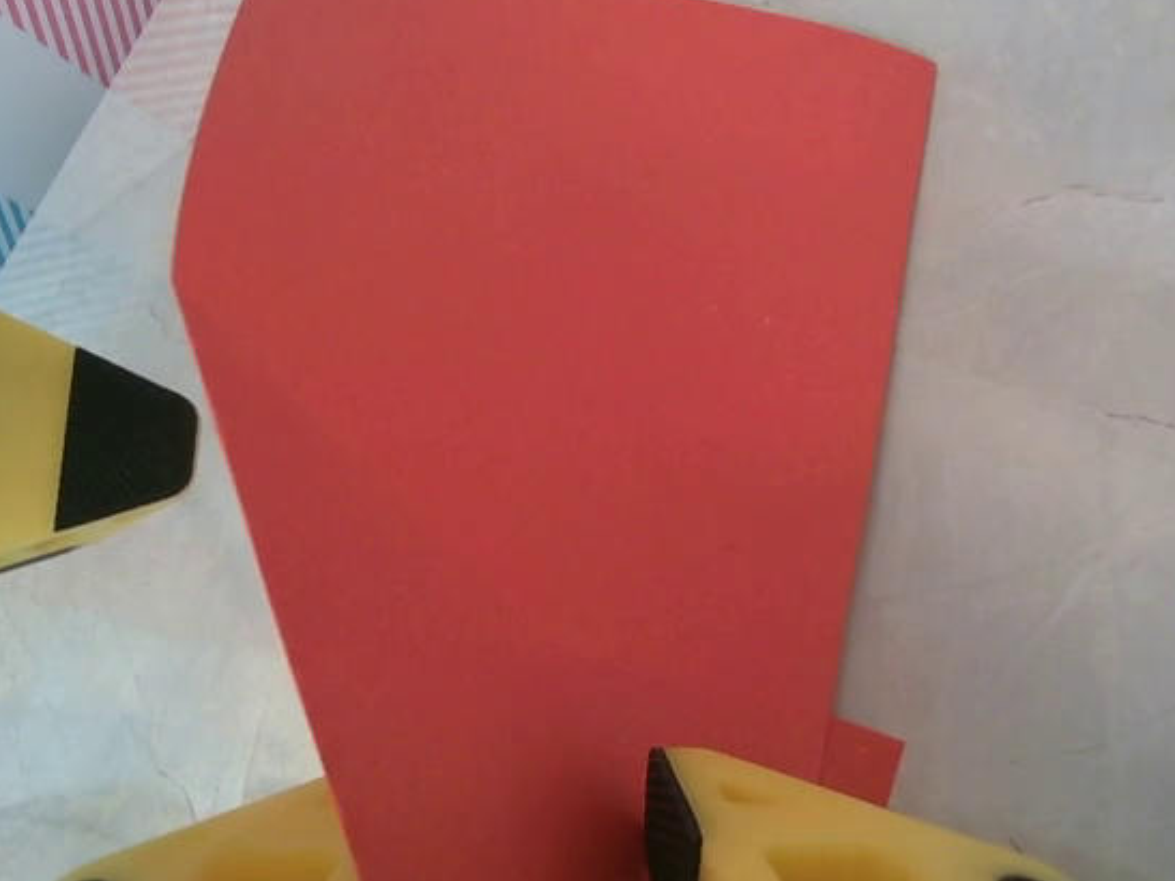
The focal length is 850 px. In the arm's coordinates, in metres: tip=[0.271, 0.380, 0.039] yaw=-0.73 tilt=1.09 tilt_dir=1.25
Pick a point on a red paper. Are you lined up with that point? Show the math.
Red paper: at (624, 211)
Spot straight below the gripper: (548, 789)
Gap right in the image ≈ 0.010 m
Gap up in the image ≈ 0.084 m
Image right, in the arm's axes = (cos(yaw), sin(yaw)) = (cos(-0.73), sin(-0.73)) = (0.745, -0.667)
Image up, in the arm's axes = (-sin(yaw), cos(yaw)) = (0.667, 0.745)
Move = gap right × image right + gap up × image up = 0.010 × (0.745, -0.667) + 0.084 × (0.667, 0.745) = (0.063, 0.056) m
Goal = tip + move = (0.271, 0.380) + (0.063, 0.056) = (0.334, 0.436) m
Distance to move = √(0.063² + 0.056²) = 0.084 m
Lined up (within 0.02 m)? 0.084 ≥ 0.02, so no
